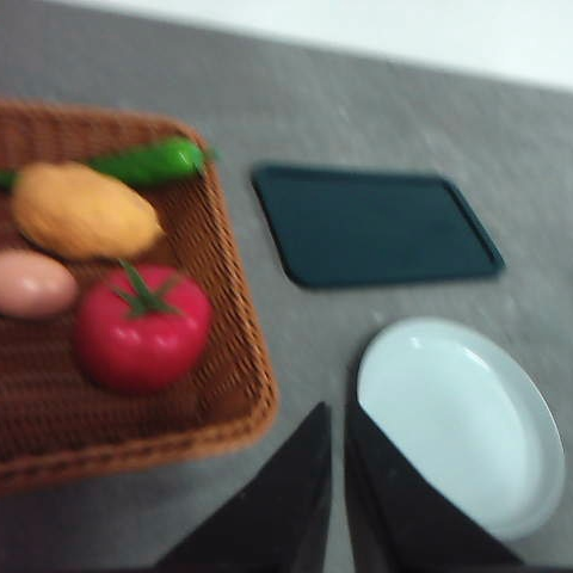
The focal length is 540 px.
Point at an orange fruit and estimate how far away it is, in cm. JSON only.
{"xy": [80, 211], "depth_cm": 36.0}
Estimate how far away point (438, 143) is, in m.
0.749
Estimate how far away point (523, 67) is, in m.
0.986
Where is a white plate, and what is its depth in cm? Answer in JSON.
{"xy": [474, 419], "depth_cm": 46.4}
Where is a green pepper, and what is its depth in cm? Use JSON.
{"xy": [152, 160], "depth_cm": 41.7}
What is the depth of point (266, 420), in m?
0.324
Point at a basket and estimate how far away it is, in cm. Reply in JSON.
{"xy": [235, 406], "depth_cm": 34.0}
